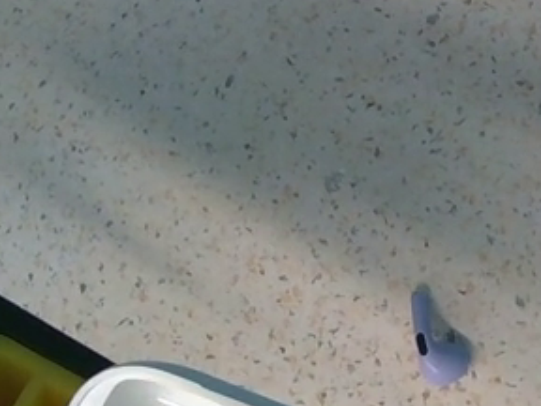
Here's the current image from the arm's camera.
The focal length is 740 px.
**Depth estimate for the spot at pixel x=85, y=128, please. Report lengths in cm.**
33.2

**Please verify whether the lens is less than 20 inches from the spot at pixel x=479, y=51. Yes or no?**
yes

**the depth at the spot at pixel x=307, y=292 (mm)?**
274

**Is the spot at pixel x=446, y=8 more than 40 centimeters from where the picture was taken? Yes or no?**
no

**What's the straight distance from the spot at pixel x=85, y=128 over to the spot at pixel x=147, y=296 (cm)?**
8.2

